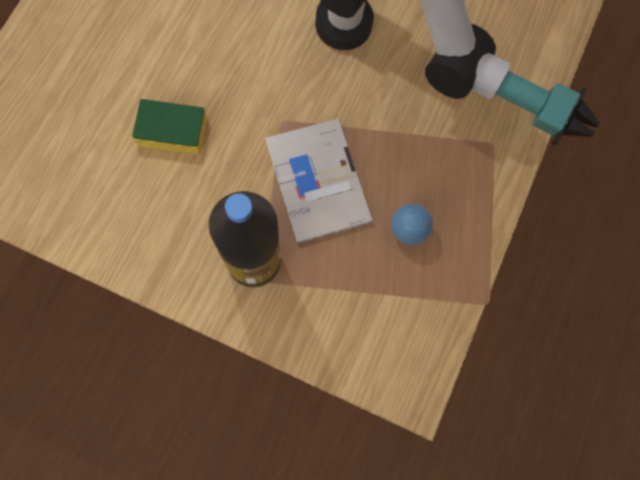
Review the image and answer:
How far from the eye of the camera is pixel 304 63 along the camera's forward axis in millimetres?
1101

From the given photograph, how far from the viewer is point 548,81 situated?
3.659 feet

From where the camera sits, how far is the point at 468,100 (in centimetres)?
109.9

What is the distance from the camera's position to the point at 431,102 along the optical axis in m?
1.095

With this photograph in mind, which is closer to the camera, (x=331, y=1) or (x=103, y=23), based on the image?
(x=331, y=1)

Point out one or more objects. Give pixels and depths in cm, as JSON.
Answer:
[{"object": "ball", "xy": [412, 224], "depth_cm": 97.2}, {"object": "bottle", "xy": [247, 237], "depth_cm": 75.0}]

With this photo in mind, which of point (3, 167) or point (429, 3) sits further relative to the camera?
point (3, 167)

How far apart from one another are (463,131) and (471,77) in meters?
0.159

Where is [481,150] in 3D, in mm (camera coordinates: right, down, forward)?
(281, -156, 1077)

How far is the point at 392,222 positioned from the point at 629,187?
1.088 meters

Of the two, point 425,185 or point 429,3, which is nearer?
point 429,3

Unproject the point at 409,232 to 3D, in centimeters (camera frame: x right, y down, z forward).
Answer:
(14.1, -1.2, 97.6)

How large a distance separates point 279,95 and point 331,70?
10.5 centimetres

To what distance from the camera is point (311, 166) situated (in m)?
1.041

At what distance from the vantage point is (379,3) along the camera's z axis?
44.76 inches

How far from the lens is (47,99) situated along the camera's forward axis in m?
1.062

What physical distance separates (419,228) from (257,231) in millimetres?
321

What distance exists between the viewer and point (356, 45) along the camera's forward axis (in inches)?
43.28
